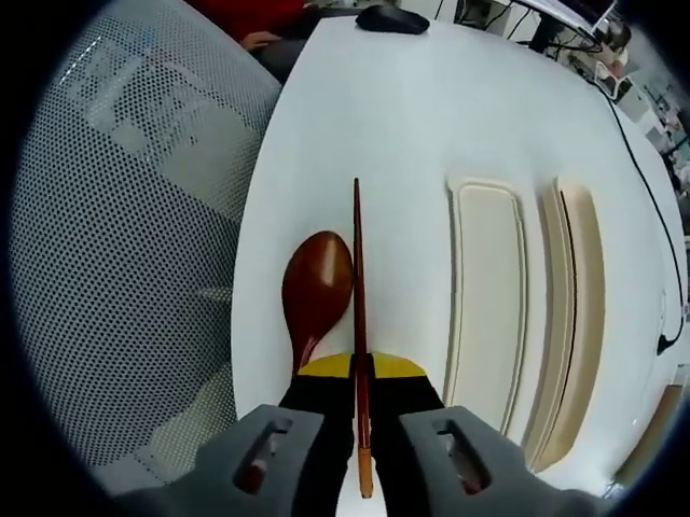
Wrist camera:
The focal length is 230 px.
Input: What's the z-distance of the cutlery case at [485, 291] from the camera? In centimeters, please.
Output: 12.5 centimetres.
Input: I'm trying to figure out if the white table at [399, 119] or point [342, 265] is closer to the camera. Which?
Output: Point [342, 265].
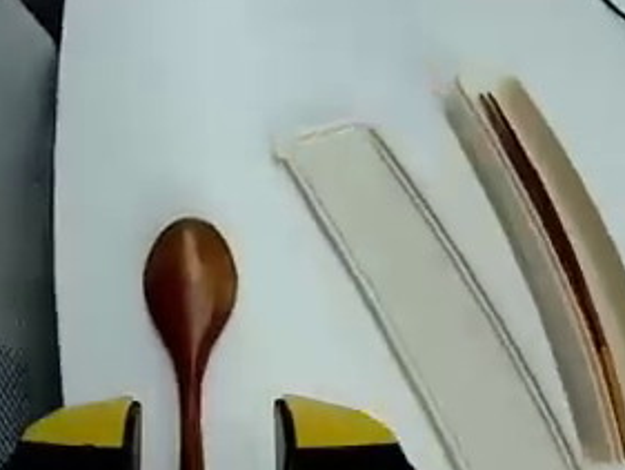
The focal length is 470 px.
Input: What's the z-distance of the lid at [430, 317] from the camera? In centimeters, please.
Output: 21.4 centimetres.
Input: I'm trying to figure out if the table at [352, 30] or point [479, 451] is closer to the camera. Which?
Output: Point [479, 451].
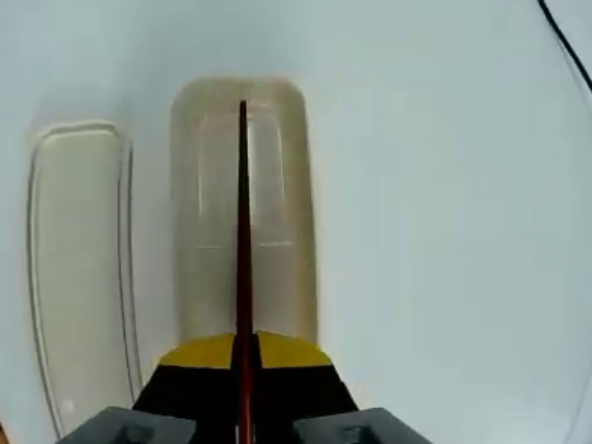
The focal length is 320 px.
Input: What's the z-distance of point [455, 272] from the camera? In centimeters, please.
Output: 15.2 centimetres.
Input: I'm trying to figure out if the pale lid at [79, 260] or the white desk at [419, 67] is closer to the camera. Which?
Output: The pale lid.
